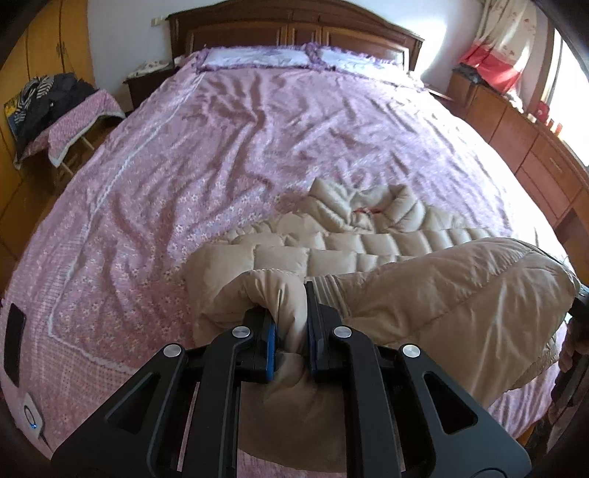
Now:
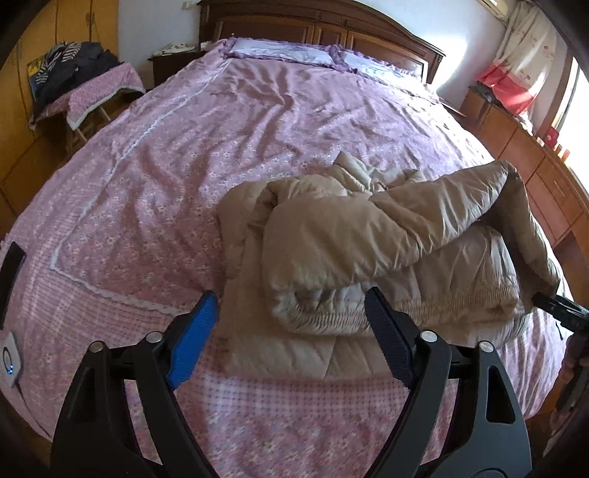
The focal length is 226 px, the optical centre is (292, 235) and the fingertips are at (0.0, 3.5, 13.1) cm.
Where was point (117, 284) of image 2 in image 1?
[108, 352]
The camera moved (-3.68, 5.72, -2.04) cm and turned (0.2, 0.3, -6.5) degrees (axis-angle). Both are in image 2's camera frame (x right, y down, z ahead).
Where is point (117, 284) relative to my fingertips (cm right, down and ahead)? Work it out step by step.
Match in image 1: (108, 352)
Lens distortion: too large to triangulate
Estimated depth ≈ 18.5 cm
Right of the camera ≈ -18.9 cm
Down from the camera ≈ 5.2 cm
From the fingertips = (right, down, depth) - fingertips = (-18.9, 5.2, 18.5) - (0.0, 3.5, 13.1) = (-18.9, 1.7, 5.4) cm
Between the fingers? no
